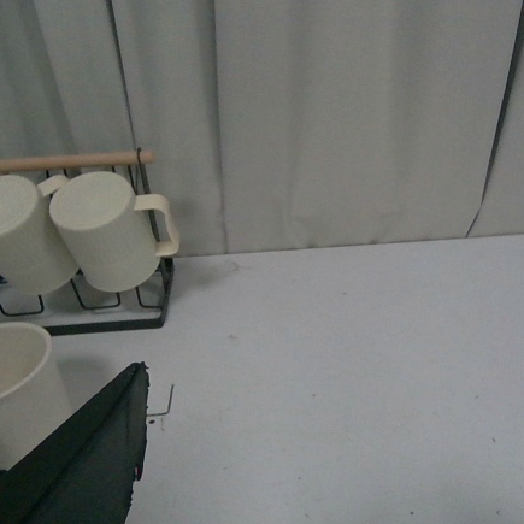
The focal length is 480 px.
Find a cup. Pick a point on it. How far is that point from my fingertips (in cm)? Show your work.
Where the fingertips would meet: pixel (322, 365), depth ≈ 10.0 cm
Cup: pixel (98, 215), depth ≈ 42.5 cm
Forward = object depth − fingertip depth = 42.5 − 10.0 = 32.5 cm
Right of the fingertips ≈ -17.4 cm
Down from the fingertips ≈ -6.0 cm
Straight-line distance = √(forward² + right² + down²) = √(32.5² + (-17.4)² + (-6.0)²) = 37.3 cm
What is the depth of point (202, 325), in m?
0.530
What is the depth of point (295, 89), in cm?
51.5
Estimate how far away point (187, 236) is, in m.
0.634
